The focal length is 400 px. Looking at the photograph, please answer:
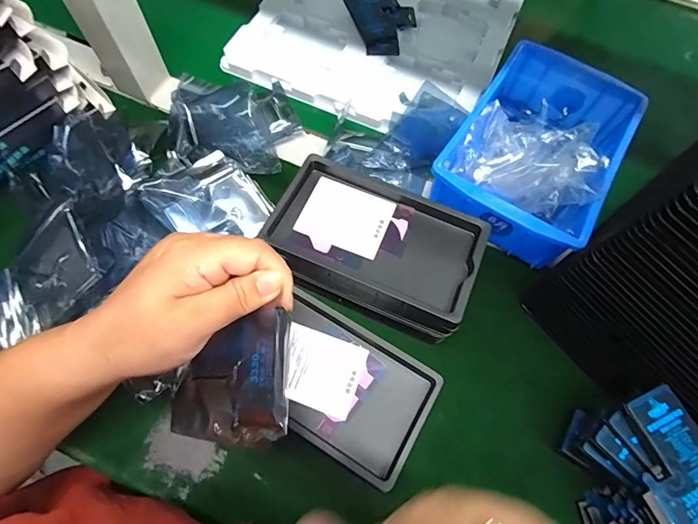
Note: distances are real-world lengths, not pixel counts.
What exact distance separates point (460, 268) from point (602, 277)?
9.4 cm

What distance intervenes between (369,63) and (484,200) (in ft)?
0.759

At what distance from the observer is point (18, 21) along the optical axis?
1.017 ft

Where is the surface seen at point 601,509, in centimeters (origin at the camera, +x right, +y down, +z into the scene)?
(17.9, 17.6, 28.5)

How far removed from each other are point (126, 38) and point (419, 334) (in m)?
0.368

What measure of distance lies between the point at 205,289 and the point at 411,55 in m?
0.384

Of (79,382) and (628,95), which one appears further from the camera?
(628,95)

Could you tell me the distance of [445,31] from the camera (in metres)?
0.484

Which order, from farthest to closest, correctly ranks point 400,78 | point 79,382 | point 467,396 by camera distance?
point 400,78, point 467,396, point 79,382

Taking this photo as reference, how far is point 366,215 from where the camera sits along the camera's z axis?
0.325 meters

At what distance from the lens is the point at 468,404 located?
0.323 m

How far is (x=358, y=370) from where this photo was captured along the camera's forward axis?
31.6 centimetres

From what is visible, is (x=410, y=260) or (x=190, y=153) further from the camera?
(x=190, y=153)

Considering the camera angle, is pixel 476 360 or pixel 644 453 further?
pixel 476 360

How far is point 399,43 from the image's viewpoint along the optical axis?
0.459 meters

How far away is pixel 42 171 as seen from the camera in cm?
38.1

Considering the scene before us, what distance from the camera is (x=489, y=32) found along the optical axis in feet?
1.575

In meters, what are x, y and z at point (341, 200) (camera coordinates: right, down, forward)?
(-0.006, -0.050, 0.331)

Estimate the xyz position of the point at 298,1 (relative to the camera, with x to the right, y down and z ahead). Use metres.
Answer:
(-0.061, -0.318, 0.493)

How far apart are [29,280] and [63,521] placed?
0.198 meters

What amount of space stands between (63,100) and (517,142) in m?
0.417

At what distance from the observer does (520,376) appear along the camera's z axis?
33.2 centimetres

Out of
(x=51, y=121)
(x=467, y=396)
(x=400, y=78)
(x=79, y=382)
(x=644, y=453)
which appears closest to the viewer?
(x=79, y=382)
